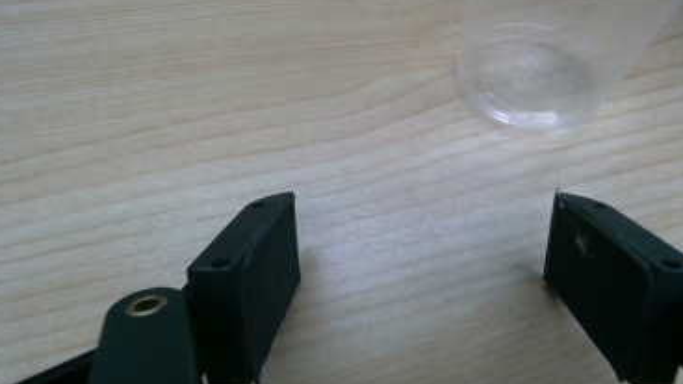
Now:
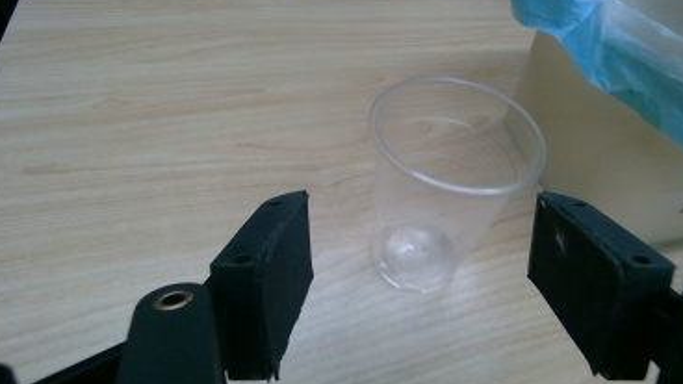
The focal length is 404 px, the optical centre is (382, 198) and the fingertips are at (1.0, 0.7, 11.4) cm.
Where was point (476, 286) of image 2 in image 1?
[635, 129]
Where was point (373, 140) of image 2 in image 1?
out of view
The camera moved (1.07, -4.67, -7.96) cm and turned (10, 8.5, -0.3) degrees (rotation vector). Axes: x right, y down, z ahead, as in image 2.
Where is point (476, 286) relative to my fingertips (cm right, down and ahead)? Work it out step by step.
Match in image 1: (635, 129)
Lens distortion: small
Corrected for the turn = (635, 129) rotated by (-10, -8.5, 0.3) degrees = (556, 204)
Shift in y = 204 - 286 = -82 px
Pixels from centre = 204 - 198 = 6 px
Depth = (focal length × move down - pixels from centre × move ahead) / shift = (404 × (-4.67) - 6 × (-7.96)) / (-82) = (-1886.68 - (-47.76)) / (-82) = -1838.92 / (-82) = 22.4 cm
Right of the camera = (x - centre x) × depth / focal length = (476 - 382) × 22.4 / 404 = 5.2 cm
Down from the camera = (y - centre y) × depth / focal length = (286 - 198) × 22.4 / 404 = 4.9 cm
From the fingertips = (right, down, depth) - fingertips = (5.2, 4.9, 22.4) - (1.0, 0.7, 11.4) = (4.2, 4.2, 11.0) cm
Between the fingers? no
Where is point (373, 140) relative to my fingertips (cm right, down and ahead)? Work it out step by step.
Match in image 1: out of view, so can't triangulate
Depth ≈ 15.7 cm
Right of the camera = (x - centre x) × depth / focal length = (373 - 382) × 15.7 / 404 = -0.3 cm
Down from the camera = (y - centre y) × depth / focal length = (140 - 198) × 15.7 / 404 = -2.3 cm
From the fingertips = (right, down, depth) - fingertips = (-0.3, -2.3, 15.7) - (1.0, 0.7, 11.4) = (-1.3, -3.0, 4.3) cm
Between the fingers? no
